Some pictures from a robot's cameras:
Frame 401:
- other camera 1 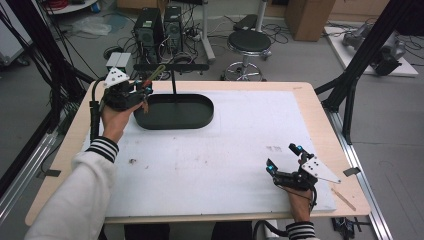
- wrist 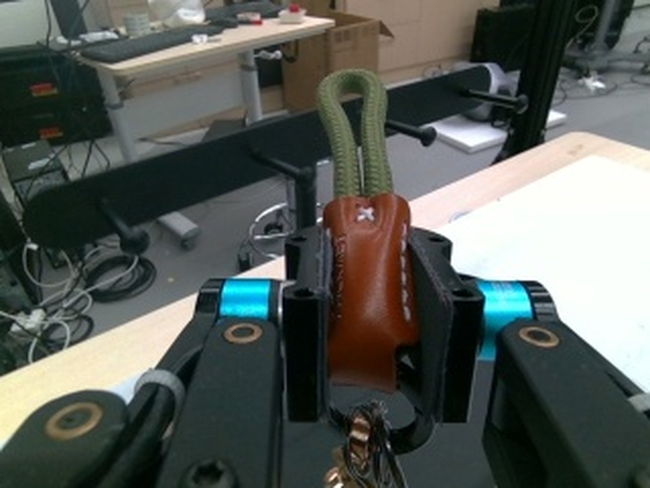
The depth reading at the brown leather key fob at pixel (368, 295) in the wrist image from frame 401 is 0.09 meters.
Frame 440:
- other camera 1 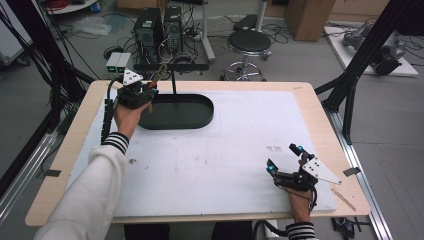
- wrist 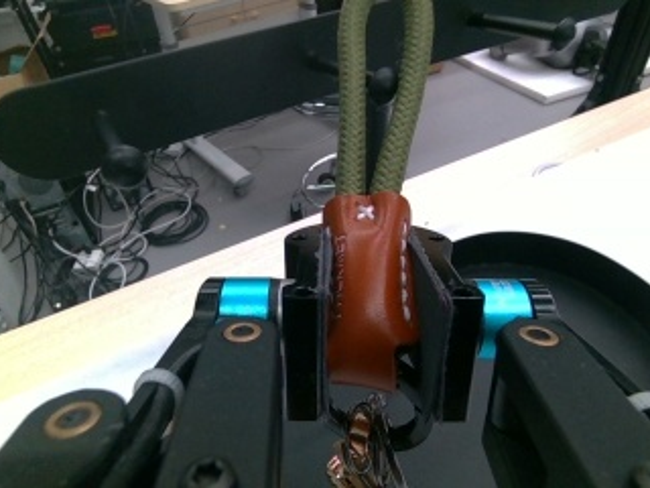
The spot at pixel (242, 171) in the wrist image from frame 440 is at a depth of 1.60 meters.
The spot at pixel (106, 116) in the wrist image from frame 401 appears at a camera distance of 2.44 meters.
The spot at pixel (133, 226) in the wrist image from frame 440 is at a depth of 1.50 meters.
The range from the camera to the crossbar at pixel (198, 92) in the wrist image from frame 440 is 0.13 meters.
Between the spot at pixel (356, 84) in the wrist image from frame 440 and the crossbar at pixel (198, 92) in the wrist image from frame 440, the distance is 0.06 meters.
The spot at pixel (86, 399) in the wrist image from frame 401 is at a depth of 0.06 meters.
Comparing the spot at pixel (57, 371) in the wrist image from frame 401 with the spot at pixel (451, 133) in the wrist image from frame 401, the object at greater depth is the spot at pixel (451, 133) in the wrist image from frame 401.
